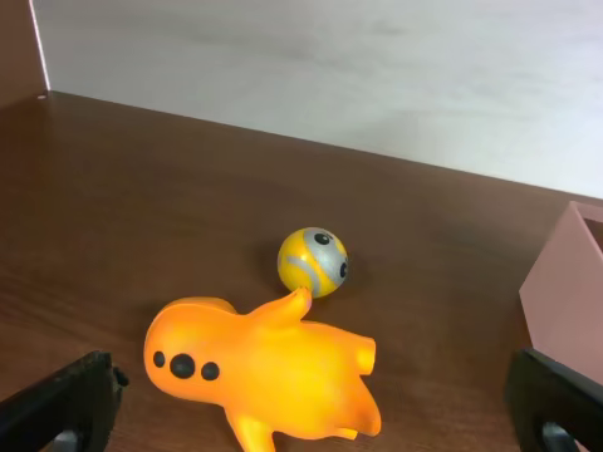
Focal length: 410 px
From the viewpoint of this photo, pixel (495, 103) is 53 cm away.
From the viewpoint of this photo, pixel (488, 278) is 39 cm away.
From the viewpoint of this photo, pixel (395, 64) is 54 cm away.
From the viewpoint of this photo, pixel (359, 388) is 22 cm away.
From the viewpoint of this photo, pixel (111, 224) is 40 cm away.
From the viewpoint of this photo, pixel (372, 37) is 53 cm away.
